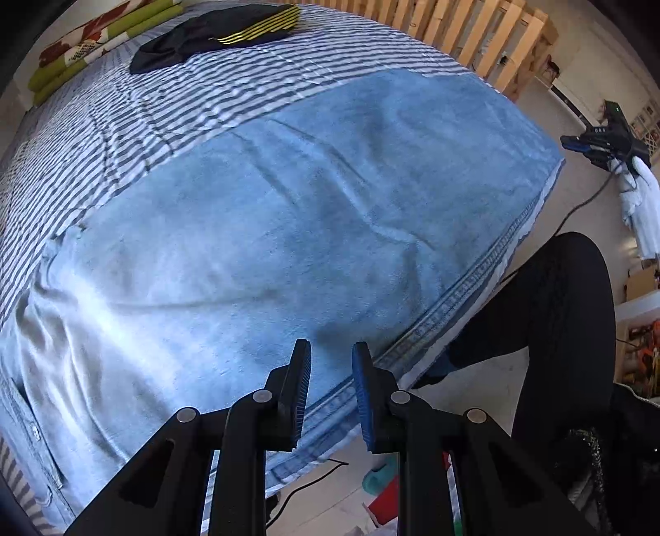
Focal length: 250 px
point 161,220 depth from viewpoint = 18.3 centimeters.
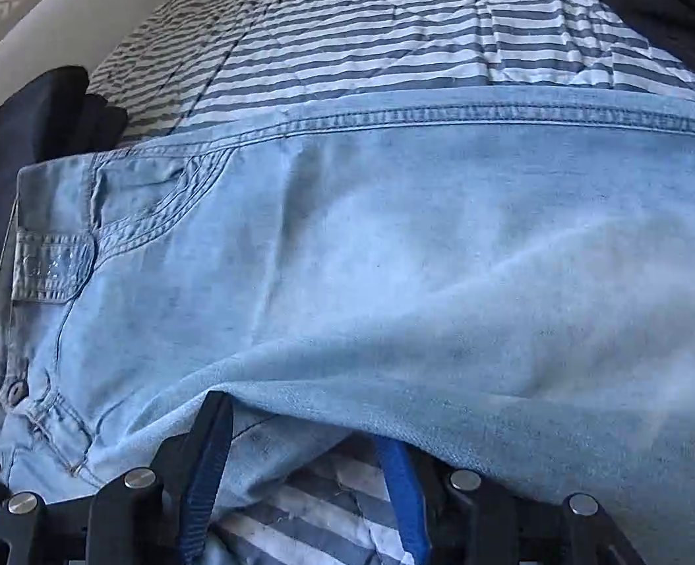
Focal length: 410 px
point 631,248 depth from viewpoint = 13.0 centimeters.
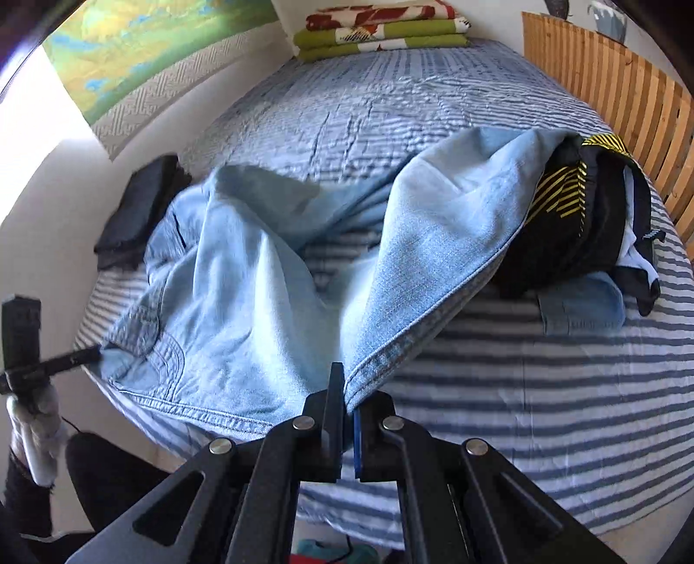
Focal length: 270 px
point 355,87 depth from viewpoint = 57.6 centimeters.
